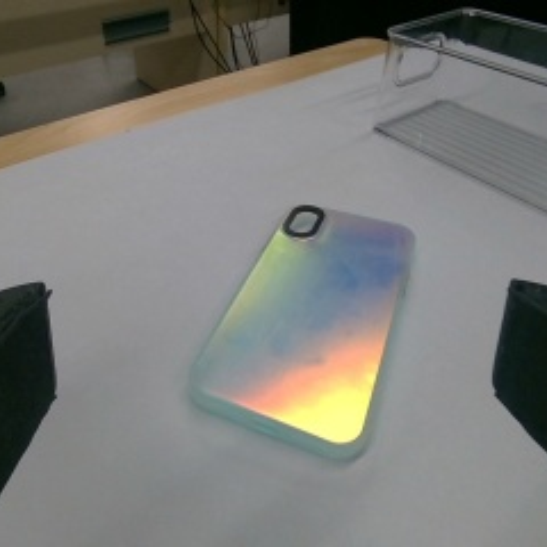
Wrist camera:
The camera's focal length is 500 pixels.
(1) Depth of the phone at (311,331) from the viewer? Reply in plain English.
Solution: The phone at (311,331) appears at a camera distance of 0.231 meters.
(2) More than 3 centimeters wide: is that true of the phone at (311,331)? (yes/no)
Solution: Yes.
